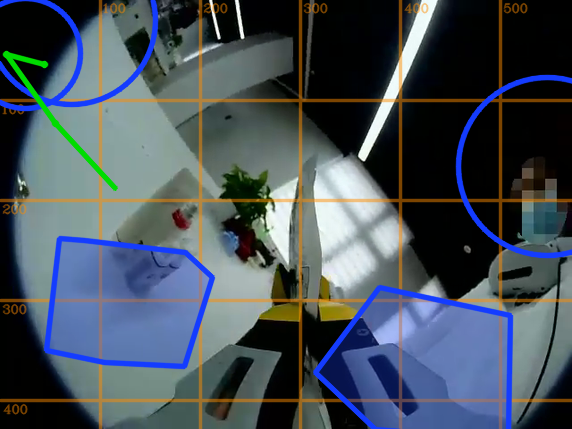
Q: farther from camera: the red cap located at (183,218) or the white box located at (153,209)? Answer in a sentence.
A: When the red cap located at (183,218) and the white box located at (153,209) are compared by camera distance, the farther is the red cap.
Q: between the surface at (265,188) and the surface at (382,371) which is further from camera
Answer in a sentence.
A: As for the surface at (265,188) and the surface at (382,371), the farther away is the surface at (265,188).
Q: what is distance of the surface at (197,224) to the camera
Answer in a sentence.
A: The camera's distance to the surface at (197,224) comes out to 64.4 cm.
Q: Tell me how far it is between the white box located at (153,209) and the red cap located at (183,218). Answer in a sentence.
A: Going straight from the white box located at (153,209) to the red cap located at (183,218) covers 6.0 cm.
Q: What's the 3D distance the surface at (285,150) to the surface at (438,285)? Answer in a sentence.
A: A straight line from the surface at (285,150) to the surface at (438,285) would be 321.0 cm long.
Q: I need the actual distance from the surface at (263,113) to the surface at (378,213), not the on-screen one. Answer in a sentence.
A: A string stretched from the surface at (263,113) to the surface at (378,213) would measure 245.8 cm.
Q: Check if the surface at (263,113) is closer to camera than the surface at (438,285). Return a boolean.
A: false
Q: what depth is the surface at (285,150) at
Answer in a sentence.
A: The surface at (285,150) lies at roughly 266.9 cm from the camera.
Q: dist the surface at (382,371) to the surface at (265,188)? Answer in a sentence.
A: The distance separating the surface at (382,371) and the surface at (265,188) is roughly 113.5 cm.
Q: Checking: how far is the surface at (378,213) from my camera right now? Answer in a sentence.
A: The surface at (378,213) is at a depth of 256.2 cm.
